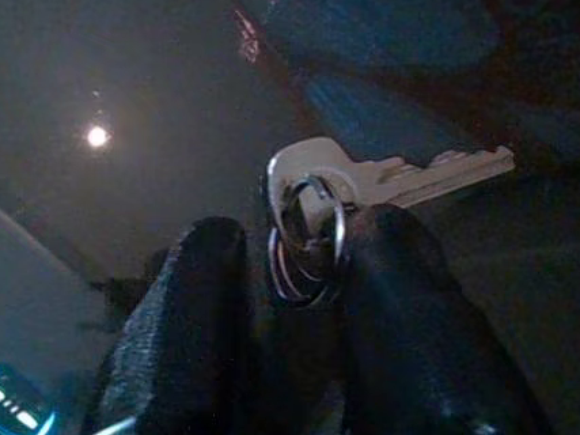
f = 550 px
point 511,384 depth from viewpoint (inches) = 2.6
measured distance point 405,233 to point 484,373 (inches) = 1.1
more distant: point 280,248 or point 484,373 = point 280,248
farther item, point 397,226 vs point 155,343 = point 397,226
